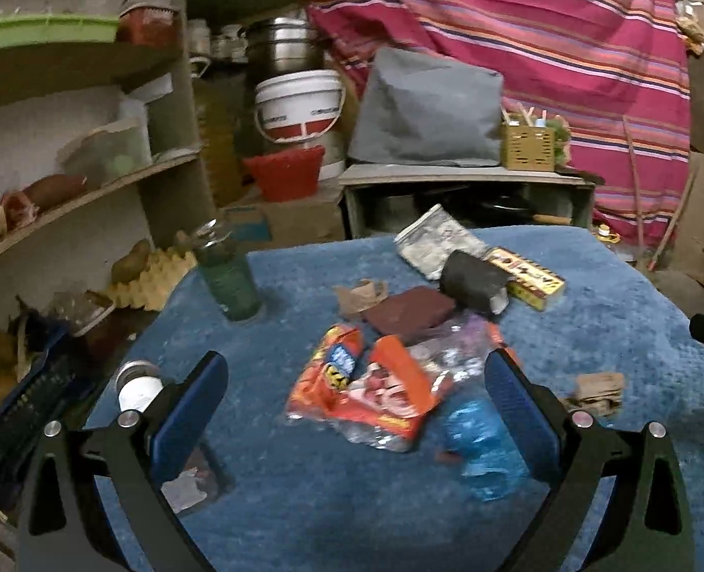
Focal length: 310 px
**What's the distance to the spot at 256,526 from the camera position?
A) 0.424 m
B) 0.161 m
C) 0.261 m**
B)

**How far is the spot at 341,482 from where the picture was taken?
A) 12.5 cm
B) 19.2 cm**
B)

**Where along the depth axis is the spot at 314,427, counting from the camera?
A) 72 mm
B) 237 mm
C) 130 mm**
B)

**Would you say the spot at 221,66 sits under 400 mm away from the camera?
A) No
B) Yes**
A)

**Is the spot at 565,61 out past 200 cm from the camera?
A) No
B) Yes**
A)

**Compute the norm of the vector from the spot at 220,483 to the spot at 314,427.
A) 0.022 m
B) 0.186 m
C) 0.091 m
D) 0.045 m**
C)

